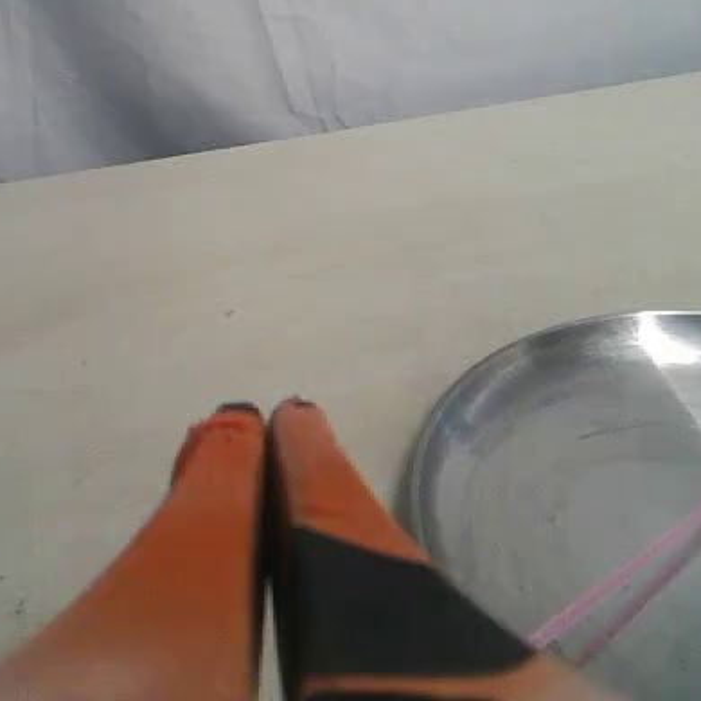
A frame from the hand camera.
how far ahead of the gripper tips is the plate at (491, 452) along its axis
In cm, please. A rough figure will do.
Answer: 21 cm
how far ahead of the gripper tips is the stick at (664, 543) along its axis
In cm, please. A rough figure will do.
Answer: 16 cm
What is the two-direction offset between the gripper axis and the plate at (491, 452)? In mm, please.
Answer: right 95 mm, down 141 mm
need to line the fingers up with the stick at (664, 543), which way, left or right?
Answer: right
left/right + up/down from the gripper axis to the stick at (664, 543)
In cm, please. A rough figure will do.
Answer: right 15 cm, down 15 cm
